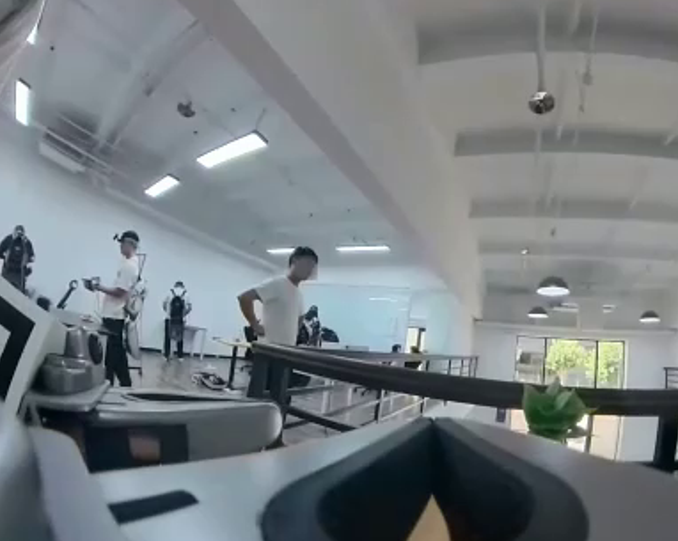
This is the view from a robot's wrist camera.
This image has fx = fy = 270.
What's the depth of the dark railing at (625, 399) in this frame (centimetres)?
38 centimetres.
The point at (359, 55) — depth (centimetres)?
151 centimetres.
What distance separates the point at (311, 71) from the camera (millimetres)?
1214 millimetres.
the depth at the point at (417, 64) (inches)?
84 inches.
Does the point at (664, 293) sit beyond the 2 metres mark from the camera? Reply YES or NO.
YES.
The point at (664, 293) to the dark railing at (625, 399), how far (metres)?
7.62 metres.
